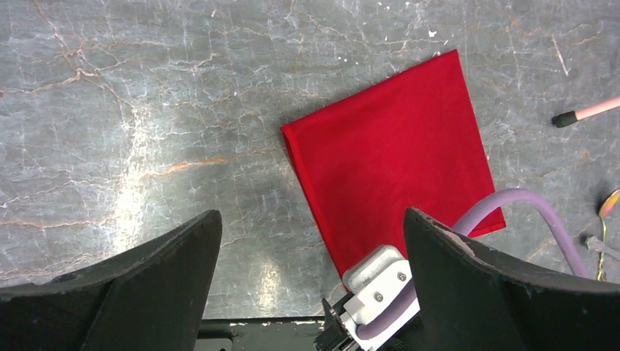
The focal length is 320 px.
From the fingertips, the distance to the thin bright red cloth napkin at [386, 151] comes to 23.7 cm.
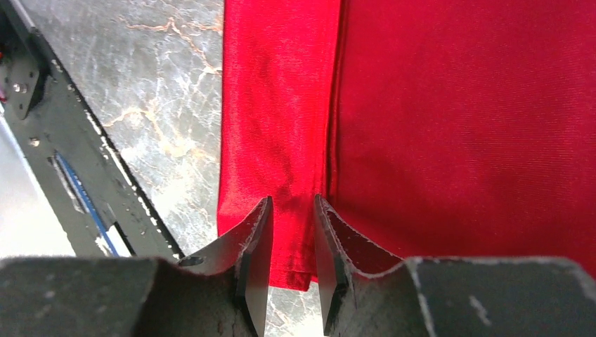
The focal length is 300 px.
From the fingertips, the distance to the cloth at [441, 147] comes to 7.1 cm.
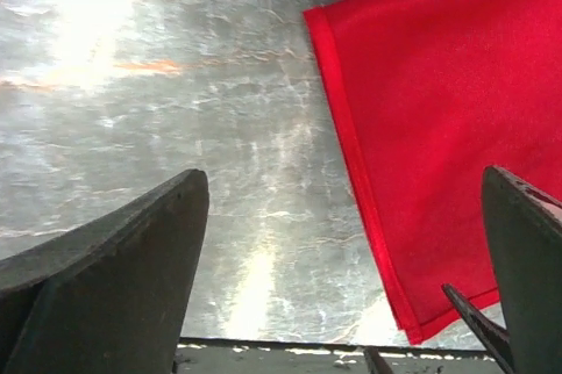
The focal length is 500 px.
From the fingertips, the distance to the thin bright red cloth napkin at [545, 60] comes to 16.4 cm.
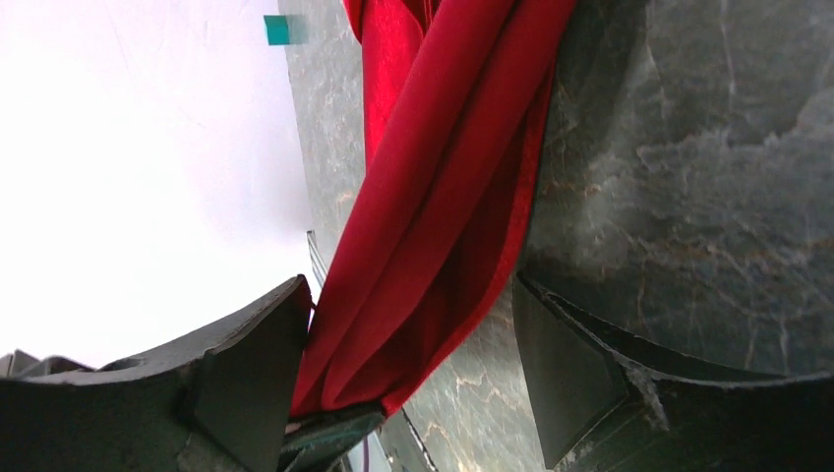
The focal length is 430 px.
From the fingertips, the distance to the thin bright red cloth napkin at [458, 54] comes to 7.8 cm.
